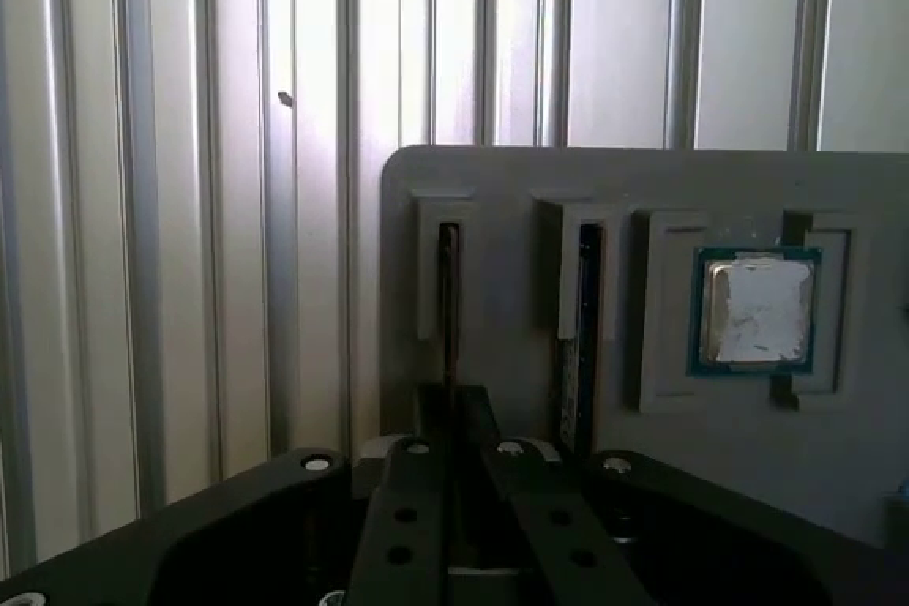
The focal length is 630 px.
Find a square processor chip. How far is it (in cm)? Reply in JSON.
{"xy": [753, 297], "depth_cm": 17.1}
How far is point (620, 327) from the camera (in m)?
0.180
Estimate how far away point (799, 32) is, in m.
0.183
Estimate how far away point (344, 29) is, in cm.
17.6
